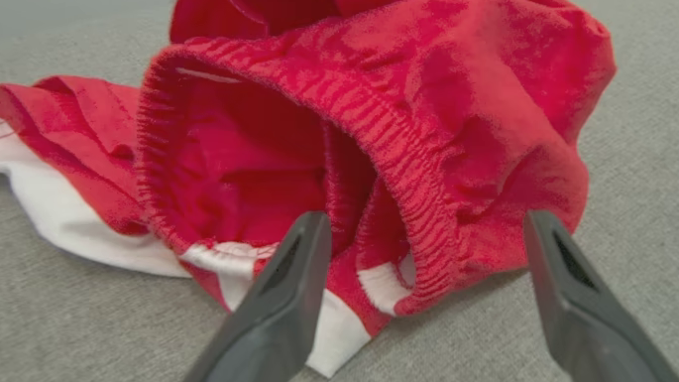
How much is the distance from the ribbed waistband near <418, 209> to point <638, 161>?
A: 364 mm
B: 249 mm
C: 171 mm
C
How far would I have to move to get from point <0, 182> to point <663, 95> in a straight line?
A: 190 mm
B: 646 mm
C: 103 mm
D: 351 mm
D
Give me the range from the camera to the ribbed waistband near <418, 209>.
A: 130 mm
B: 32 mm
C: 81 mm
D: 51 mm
A
